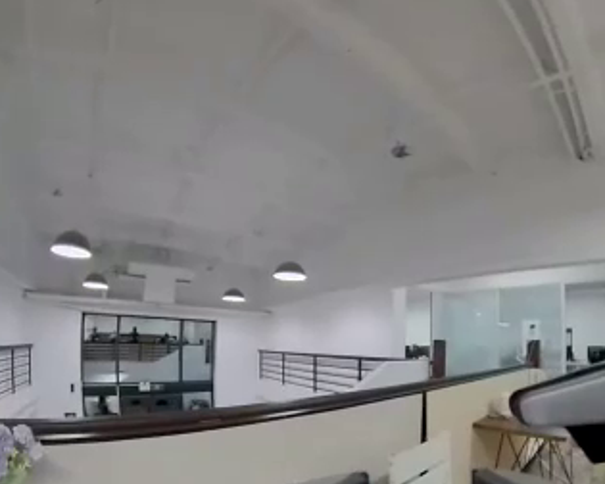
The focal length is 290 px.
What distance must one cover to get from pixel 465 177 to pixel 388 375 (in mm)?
2822

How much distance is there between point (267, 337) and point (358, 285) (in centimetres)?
286.3

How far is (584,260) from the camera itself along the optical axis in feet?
6.729

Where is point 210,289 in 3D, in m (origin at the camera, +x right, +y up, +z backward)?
(-2.178, -1.019, -7.053)

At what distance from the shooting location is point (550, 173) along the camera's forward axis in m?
2.627

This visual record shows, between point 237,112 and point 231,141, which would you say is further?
point 231,141

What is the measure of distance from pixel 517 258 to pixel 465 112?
1727mm

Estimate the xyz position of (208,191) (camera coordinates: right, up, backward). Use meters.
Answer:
(-1.475, 0.814, -4.901)

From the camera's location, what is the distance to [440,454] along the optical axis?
2.592 feet

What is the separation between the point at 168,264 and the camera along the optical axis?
21.660 feet

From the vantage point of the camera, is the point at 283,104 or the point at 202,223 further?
the point at 202,223

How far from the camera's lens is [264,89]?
306.8cm

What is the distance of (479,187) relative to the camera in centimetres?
336.6

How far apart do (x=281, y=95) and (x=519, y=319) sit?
15.280 ft

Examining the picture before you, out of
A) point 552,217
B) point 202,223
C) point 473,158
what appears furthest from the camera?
point 202,223

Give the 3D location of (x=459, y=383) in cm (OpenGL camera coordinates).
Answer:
(80.4, -73.1, -122.8)

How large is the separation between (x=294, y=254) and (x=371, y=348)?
2.663 meters

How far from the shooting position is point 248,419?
0.703 meters

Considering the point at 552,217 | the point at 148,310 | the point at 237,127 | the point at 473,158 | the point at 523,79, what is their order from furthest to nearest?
the point at 148,310 → the point at 237,127 → the point at 473,158 → the point at 552,217 → the point at 523,79

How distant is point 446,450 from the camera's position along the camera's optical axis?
0.811 meters

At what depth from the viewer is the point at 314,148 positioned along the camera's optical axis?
3.823 m

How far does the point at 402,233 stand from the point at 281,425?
3.894 metres
